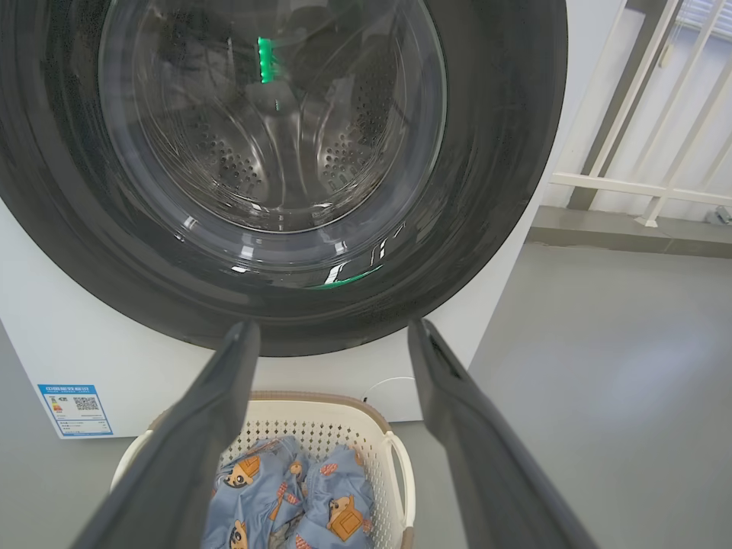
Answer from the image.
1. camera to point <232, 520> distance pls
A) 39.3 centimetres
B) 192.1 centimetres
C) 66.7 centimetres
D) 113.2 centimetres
A
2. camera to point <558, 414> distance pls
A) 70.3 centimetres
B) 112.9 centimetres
A
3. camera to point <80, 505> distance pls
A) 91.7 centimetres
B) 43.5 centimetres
B
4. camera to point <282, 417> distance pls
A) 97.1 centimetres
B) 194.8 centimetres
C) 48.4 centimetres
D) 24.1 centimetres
C
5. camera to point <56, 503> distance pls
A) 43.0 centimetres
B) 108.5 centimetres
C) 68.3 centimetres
A
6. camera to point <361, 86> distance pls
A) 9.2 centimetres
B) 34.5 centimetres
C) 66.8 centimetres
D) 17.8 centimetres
B
